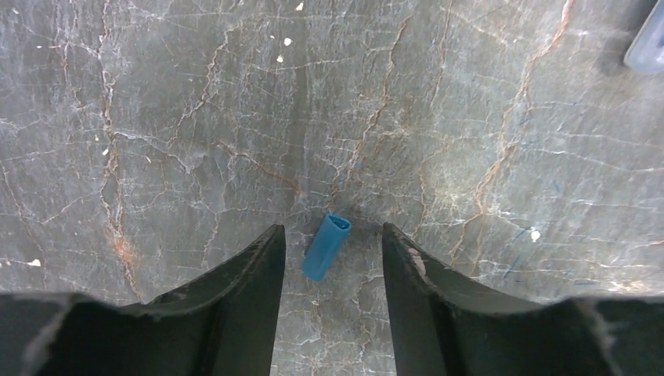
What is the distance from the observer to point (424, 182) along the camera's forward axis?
145mm

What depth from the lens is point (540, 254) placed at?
0.486 ft

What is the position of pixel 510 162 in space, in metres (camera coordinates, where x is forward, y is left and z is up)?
(0.138, -0.071, 0.011)

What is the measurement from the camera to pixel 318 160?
0.15 metres

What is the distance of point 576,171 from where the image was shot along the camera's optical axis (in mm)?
136

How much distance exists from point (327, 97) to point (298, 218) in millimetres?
56

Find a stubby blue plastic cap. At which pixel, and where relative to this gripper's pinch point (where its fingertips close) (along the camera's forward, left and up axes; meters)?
[327, 247], offset (0.004, 0.002, -0.008)

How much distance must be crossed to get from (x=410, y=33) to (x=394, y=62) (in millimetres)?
12

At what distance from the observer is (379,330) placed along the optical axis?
0.17 metres

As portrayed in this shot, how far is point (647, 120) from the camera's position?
12.7 cm

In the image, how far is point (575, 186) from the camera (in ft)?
0.45

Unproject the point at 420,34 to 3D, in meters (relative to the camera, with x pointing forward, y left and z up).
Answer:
(0.128, -0.032, 0.059)

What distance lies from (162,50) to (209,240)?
0.289 ft

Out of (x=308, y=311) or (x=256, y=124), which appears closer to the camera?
(x=256, y=124)

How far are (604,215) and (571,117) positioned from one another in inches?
1.75

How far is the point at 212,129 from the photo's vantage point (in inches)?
5.89

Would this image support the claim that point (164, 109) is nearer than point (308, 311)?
Yes
